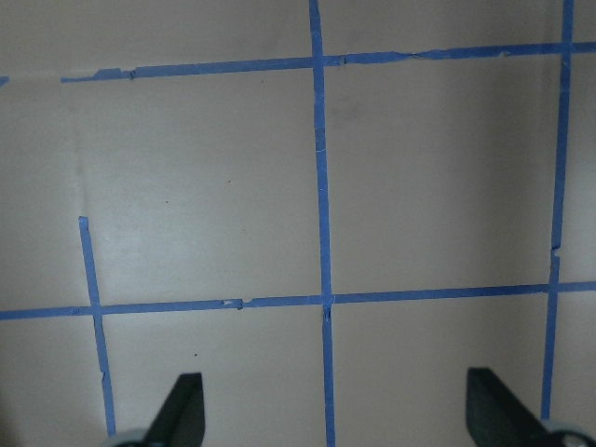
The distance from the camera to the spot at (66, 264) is 45 centimeters.
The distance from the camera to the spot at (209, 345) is 47 centimeters.
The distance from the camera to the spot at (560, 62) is 41 centimeters.
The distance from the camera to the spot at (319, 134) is 43 centimeters.
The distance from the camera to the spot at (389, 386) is 47 centimeters.
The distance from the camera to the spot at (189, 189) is 44 centimeters.
